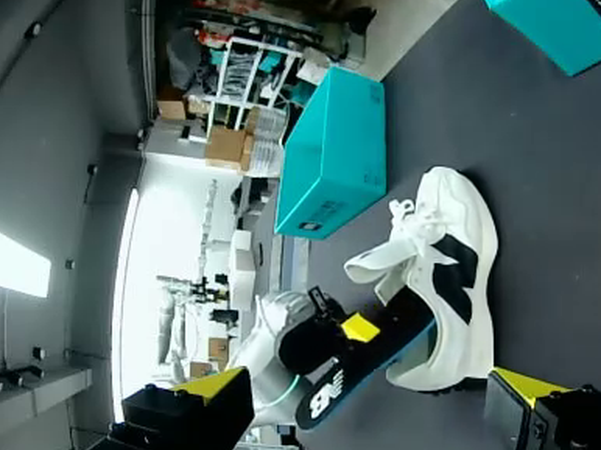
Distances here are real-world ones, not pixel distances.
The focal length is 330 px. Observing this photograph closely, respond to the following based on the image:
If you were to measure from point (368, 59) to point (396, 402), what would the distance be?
3.293 metres

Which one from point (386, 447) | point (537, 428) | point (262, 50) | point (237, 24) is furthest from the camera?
point (262, 50)

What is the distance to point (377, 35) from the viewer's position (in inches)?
115.15

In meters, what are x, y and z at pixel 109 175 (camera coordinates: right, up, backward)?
(-3.151, 0.853, -4.658)

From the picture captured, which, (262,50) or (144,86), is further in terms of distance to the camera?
(144,86)

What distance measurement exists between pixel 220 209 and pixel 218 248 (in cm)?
91.6

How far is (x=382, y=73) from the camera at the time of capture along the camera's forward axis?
8.641 ft

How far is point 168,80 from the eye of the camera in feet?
15.051

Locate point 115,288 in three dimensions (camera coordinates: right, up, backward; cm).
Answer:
(-282.7, -85.7, -430.7)

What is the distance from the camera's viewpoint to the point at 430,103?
52.3 centimetres

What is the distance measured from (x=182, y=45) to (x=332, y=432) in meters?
3.571

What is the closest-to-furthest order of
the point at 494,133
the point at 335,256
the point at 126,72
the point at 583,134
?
the point at 583,134 → the point at 494,133 → the point at 335,256 → the point at 126,72

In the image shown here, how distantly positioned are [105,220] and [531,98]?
5368 millimetres

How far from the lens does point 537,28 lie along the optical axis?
0.685ft

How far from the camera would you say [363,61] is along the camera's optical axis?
3126mm

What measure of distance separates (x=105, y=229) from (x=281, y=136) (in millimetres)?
3295

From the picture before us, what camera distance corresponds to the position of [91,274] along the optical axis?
4220 millimetres

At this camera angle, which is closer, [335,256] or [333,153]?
[333,153]

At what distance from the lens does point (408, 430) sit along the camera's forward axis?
1.406ft

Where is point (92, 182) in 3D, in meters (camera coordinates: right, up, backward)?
(-3.421, 0.739, -4.520)

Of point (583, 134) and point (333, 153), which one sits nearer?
point (583, 134)

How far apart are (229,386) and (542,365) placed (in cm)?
31.7

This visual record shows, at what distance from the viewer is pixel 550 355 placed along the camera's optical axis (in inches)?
9.26
